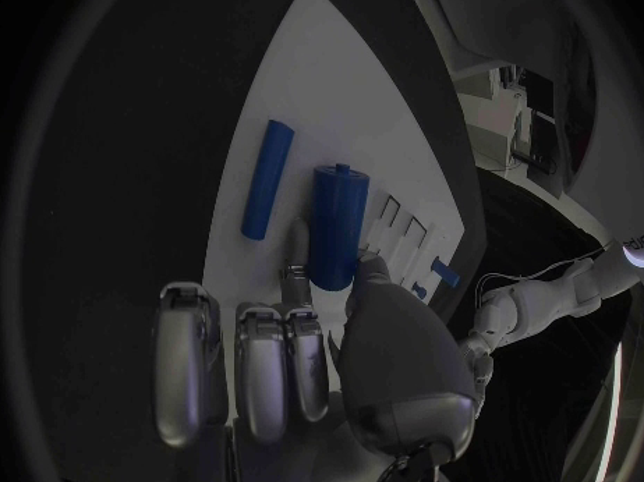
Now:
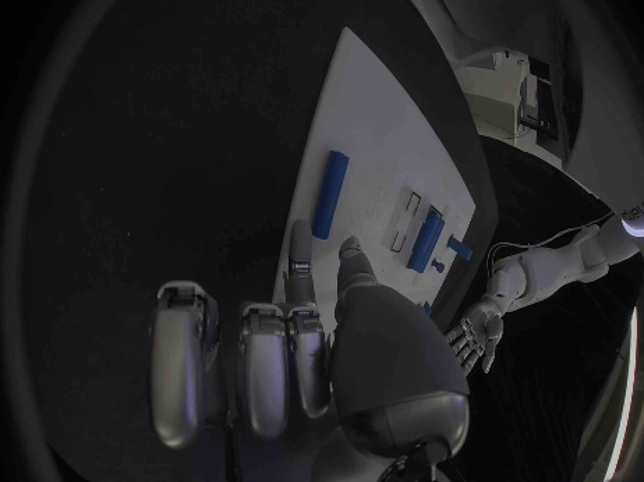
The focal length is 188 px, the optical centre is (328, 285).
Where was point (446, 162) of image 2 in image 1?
[435, 172]
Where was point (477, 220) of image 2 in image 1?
[465, 245]
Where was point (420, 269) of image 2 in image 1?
hidden
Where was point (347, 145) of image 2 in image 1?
[304, 124]
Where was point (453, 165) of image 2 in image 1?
[443, 177]
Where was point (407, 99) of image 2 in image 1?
[390, 86]
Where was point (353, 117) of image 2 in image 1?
[314, 91]
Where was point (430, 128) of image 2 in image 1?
[417, 127]
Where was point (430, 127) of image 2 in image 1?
[417, 126]
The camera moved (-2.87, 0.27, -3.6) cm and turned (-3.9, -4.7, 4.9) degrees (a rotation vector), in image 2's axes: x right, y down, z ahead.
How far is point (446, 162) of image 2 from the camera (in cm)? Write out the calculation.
In image 1: (435, 172)
Lens distortion: too large to triangulate
Estimated depth: about 20.4 cm
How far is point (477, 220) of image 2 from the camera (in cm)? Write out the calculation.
In image 1: (465, 245)
Lens distortion: too large to triangulate
Estimated depth: about 36.6 cm
